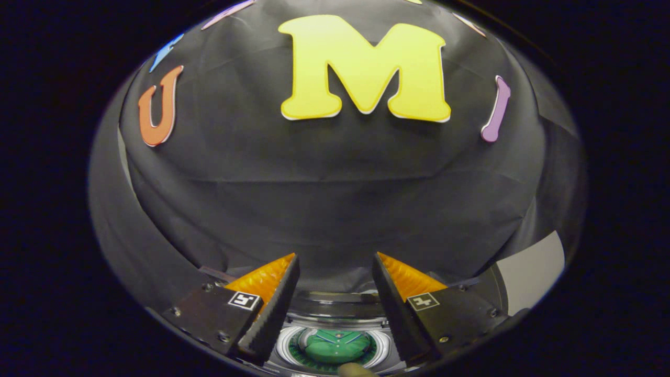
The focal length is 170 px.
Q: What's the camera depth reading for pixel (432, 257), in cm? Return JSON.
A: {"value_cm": 68.0}
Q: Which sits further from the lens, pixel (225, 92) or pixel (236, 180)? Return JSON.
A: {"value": "pixel (236, 180)"}
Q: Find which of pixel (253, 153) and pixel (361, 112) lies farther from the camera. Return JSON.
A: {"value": "pixel (253, 153)"}
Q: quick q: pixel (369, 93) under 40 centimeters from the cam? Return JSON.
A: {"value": true}
